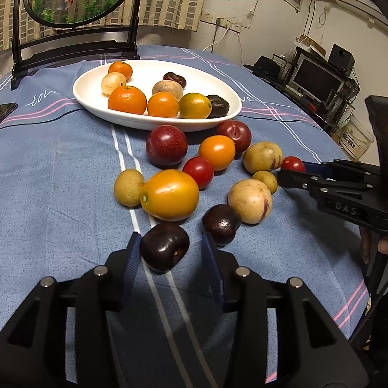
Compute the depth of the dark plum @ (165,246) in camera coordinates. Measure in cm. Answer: The dark plum @ (165,246) sits about 10.6 cm away.
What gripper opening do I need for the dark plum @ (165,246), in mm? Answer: I'd estimate 31 mm.
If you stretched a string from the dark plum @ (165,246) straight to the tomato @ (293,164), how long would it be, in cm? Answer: Best guess: 16.5 cm.
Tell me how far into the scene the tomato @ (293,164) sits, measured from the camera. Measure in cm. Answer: 16.9 cm or so.
